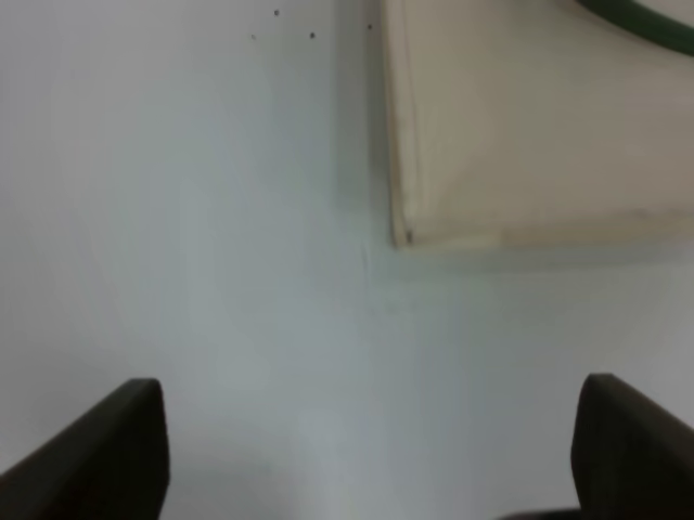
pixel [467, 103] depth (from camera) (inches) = 13.8
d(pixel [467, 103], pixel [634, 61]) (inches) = 3.7
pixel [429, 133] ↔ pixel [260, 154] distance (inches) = 3.8
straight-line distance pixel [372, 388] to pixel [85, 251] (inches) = 7.1
